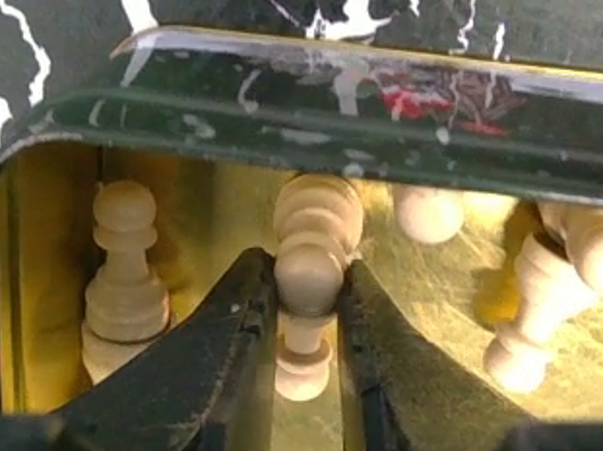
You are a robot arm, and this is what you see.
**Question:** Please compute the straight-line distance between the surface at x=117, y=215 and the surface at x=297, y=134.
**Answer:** 5.5 centimeters

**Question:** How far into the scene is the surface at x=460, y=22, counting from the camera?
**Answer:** 14.3 centimeters

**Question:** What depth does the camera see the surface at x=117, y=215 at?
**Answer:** 14.7 centimeters

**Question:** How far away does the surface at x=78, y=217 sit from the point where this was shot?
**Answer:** 14.5 centimeters

